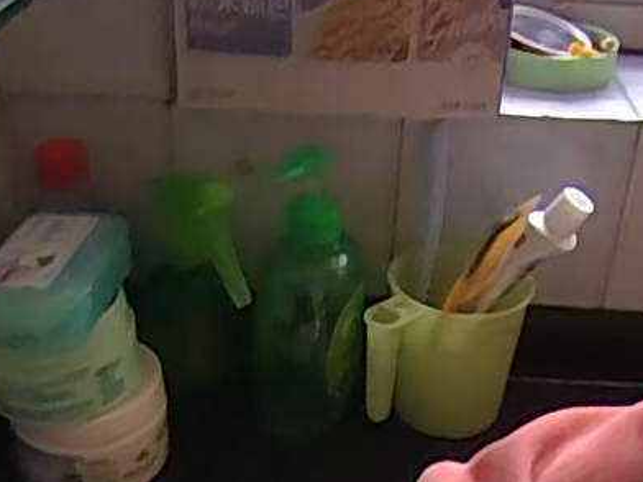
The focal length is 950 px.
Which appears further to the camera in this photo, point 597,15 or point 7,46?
point 597,15

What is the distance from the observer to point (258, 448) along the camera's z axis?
58.6 centimetres

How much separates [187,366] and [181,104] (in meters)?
0.167

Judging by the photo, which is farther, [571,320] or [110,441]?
[571,320]

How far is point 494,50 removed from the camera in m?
0.563

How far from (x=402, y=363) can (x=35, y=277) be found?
8.73 inches

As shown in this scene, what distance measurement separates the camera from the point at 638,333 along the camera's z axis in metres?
0.656

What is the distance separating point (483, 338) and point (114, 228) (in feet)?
0.750

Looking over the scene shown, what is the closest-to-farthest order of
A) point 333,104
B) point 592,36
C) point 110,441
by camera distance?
point 110,441 → point 333,104 → point 592,36

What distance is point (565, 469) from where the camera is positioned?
12.89 inches

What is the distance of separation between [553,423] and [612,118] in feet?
0.999

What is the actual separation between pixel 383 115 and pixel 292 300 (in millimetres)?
127

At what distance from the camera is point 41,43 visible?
55.8 cm

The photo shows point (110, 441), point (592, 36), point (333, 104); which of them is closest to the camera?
point (110, 441)

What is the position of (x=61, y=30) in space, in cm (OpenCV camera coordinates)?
(-14.8, -12.0, 54.6)

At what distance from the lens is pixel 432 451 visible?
0.605 metres

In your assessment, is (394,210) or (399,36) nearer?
(399,36)

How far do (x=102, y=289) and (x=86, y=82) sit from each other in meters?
0.154

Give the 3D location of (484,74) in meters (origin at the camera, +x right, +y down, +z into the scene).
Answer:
(0.096, -0.098, 0.570)

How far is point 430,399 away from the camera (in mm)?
594

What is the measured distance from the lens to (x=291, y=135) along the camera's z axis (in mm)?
603

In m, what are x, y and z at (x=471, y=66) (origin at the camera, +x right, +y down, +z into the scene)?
(0.088, -0.103, 0.567)

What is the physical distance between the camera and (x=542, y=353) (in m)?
0.658
